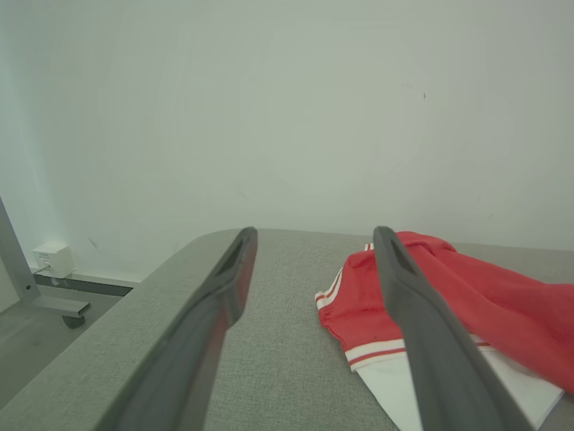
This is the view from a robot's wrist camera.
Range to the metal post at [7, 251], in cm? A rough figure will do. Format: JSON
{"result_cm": 67}
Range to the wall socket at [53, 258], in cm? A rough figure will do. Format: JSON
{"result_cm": 80}
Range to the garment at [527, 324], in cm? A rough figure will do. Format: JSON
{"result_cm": 26}
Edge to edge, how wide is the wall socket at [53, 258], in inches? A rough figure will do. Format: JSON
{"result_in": 4}
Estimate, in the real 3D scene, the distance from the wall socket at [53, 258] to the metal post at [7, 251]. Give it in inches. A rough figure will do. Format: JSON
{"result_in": 5}
